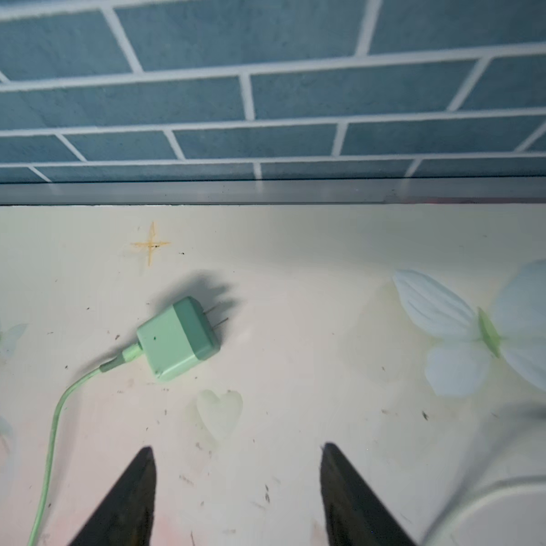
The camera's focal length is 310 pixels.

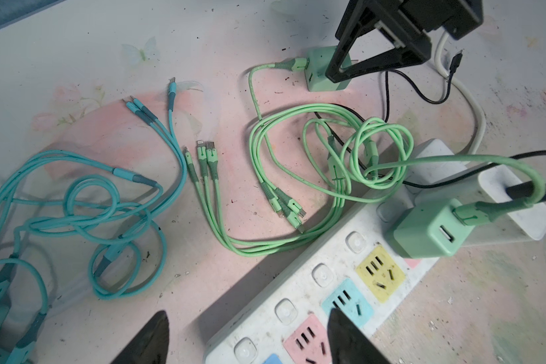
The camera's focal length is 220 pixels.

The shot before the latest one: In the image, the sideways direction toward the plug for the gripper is left.
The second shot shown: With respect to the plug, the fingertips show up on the left side of the frame.
